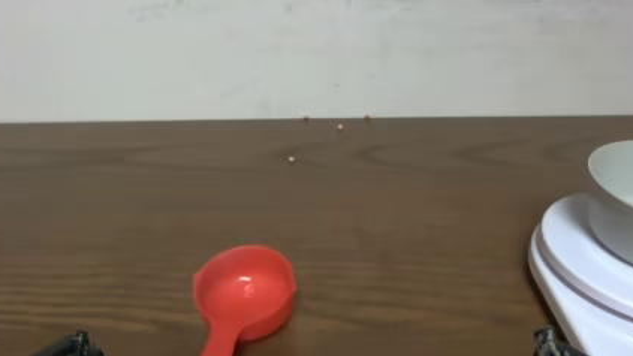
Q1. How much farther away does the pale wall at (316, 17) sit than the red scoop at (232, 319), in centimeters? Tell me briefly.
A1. I'd say 25.5 cm.

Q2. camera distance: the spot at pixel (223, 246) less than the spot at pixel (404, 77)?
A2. yep

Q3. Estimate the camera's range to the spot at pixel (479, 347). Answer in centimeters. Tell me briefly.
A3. I'd say 29.6 cm.

